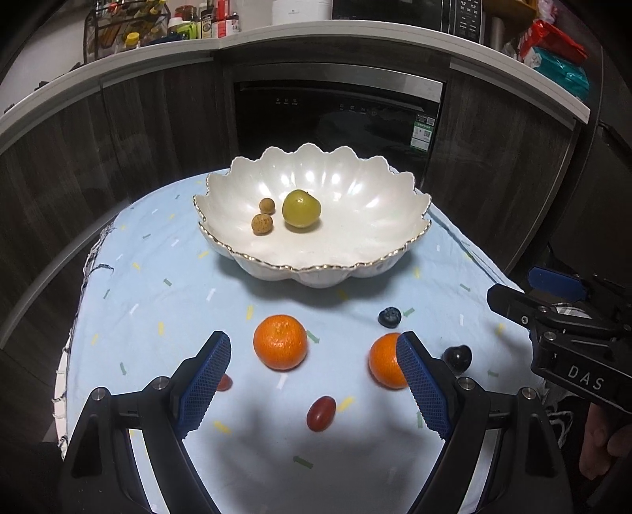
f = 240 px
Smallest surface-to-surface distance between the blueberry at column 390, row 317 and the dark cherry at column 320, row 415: 9 centimetres
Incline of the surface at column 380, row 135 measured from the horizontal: 90°
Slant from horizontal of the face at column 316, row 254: 1°
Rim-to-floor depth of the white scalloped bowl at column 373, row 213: 6 centimetres
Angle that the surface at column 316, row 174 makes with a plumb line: 45°
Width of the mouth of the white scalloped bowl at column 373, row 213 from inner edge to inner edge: 27 centimetres
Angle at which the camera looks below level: 44°
